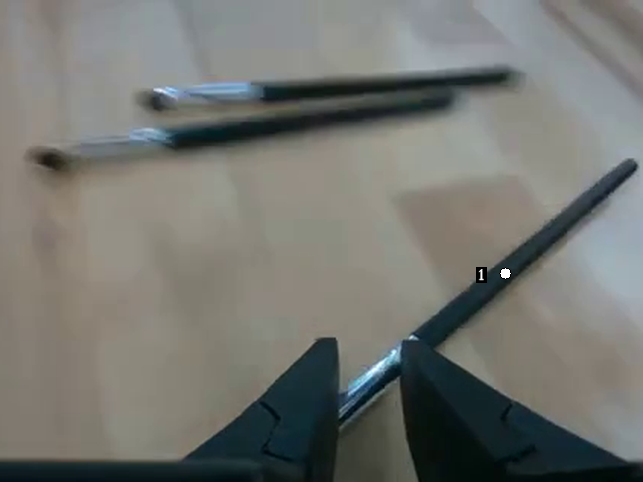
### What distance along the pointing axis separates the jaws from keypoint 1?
The approach-axis offset between the TCP and keypoint 1 is 3.4 cm.

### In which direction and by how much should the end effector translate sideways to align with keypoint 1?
The left-right offset of keypoint 1 with respect to the end effector is 4.0 cm right.

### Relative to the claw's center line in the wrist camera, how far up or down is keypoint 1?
Viewed through the wrist-mounted camera, keypoint 1 is displaced vertically from the gripper's boresight by 1.0 cm up.

